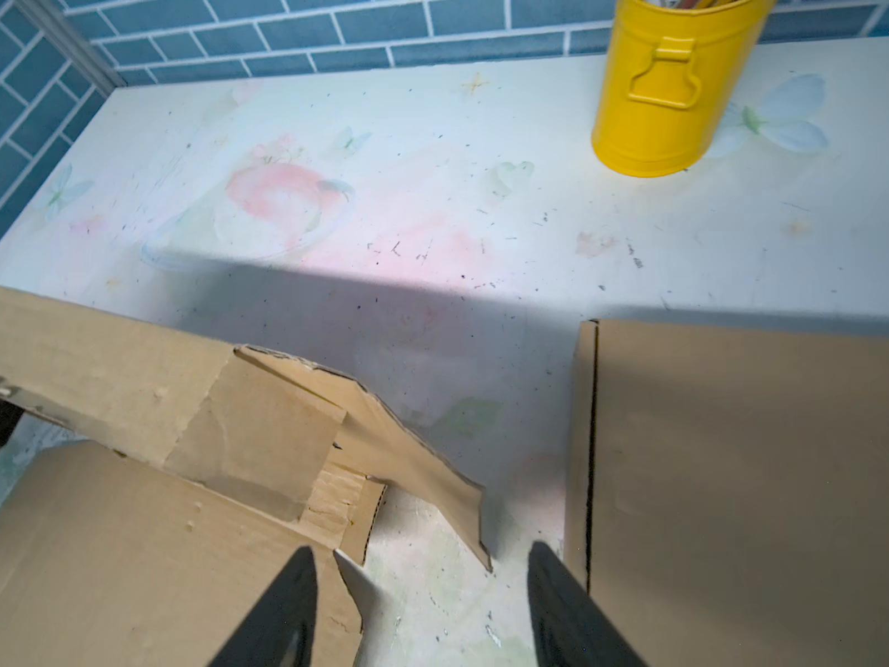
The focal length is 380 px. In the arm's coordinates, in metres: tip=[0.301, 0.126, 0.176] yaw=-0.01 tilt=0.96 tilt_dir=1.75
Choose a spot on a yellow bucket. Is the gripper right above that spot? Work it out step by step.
Yellow bucket: pixel (678, 54)
Going straight down, the gripper lands at: (481, 557)
Offset right in the image ≈ 0.152 m
Offset up in the image ≈ 0.254 m
Image right, in the arm's axes = (cos(yaw), sin(yaw)) = (cos(-0.01), sin(-0.01)) = (1.000, -0.010)
Image up, in the arm's axes = (-sin(yaw), cos(yaw)) = (0.010, 1.000)
Move = offset right × image right + offset up × image up = 0.152 × (1.000, -0.010) + 0.254 × (0.010, 1.000) = (0.155, 0.252) m
Target = tip + move = (0.301, 0.126) + (0.155, 0.252) = (0.456, 0.378) m
Distance to move = √(0.155² + 0.252²) = 0.296 m
Lined up (within 0.02 m)? 0.296 ≥ 0.02, so no
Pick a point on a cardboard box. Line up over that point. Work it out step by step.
Cardboard box: pixel (759, 533)
Going straight down, the gripper lands at: (481, 557)
Offset right in the image ≈ 0.130 m
Offset up in the image ≈ 0.008 m
Image right, in the arm's axes = (cos(yaw), sin(yaw)) = (cos(-0.01), sin(-0.01)) = (1.000, -0.010)
Image up, in the arm's axes = (-sin(yaw), cos(yaw)) = (0.010, 1.000)
Move = offset right × image right + offset up × image up = 0.130 × (1.000, -0.010) + 0.008 × (0.010, 1.000) = (0.130, 0.007) m
Target = tip + move = (0.301, 0.126) + (0.130, 0.007) = (0.431, 0.133) m
Distance to move = √(0.130² + 0.007²) = 0.130 m
Lined up to begin with (within 0.02 m)? 0.130 ≥ 0.02, so no
